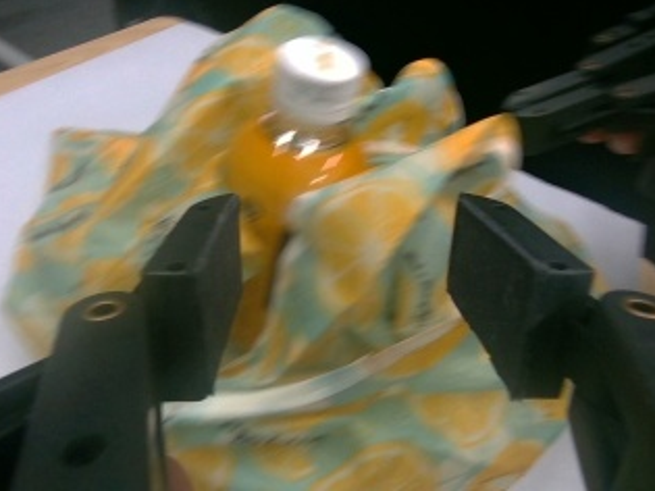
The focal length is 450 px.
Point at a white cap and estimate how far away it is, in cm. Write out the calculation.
Pixel: (323, 63)
Opposite edges: (274, 75), (361, 85)
Size in pixels = √((361 − 274)² + (85 − 75)²) = 88 px
Real size ≈ 2.9 cm
Depth = focal length × real size / size in pixels = 450 × 2.9 / 88 = 14.8 cm
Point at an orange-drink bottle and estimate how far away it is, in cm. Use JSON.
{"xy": [294, 152], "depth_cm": 16.2}
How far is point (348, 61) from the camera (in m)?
0.153
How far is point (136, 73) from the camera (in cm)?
41.8
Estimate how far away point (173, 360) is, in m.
0.078
